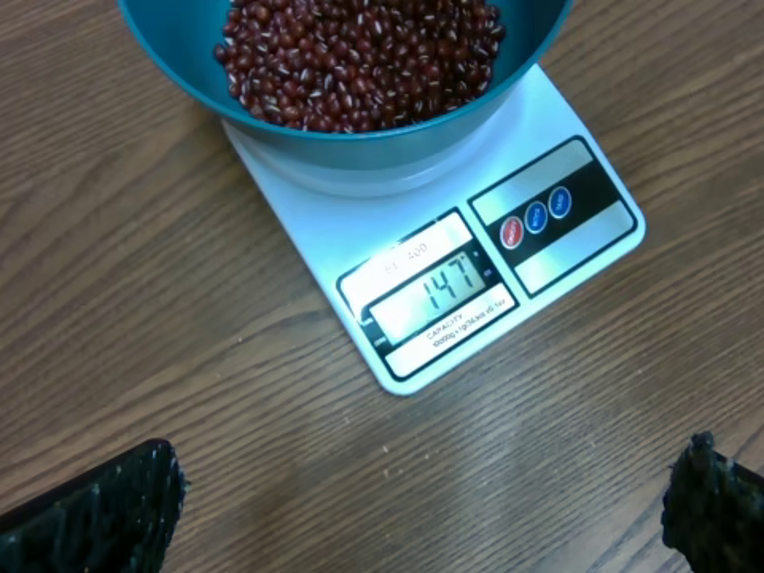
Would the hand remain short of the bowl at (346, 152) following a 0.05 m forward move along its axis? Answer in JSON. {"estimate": true}
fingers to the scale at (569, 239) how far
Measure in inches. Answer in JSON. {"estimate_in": 7.0}
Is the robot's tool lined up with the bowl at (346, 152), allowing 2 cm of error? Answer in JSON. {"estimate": false}
